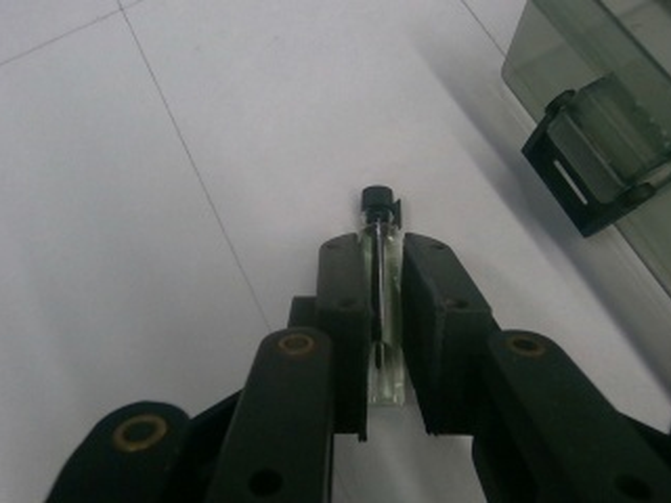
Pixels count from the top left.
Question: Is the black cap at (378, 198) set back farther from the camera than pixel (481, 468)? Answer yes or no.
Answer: Yes.

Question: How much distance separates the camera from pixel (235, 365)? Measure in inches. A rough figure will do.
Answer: 4 in.

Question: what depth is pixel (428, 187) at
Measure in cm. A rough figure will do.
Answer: 12 cm.

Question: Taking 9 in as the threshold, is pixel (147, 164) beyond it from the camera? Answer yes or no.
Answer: No.

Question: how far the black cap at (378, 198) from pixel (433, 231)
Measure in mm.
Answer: 27 mm.

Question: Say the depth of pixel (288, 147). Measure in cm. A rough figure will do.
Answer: 13 cm.

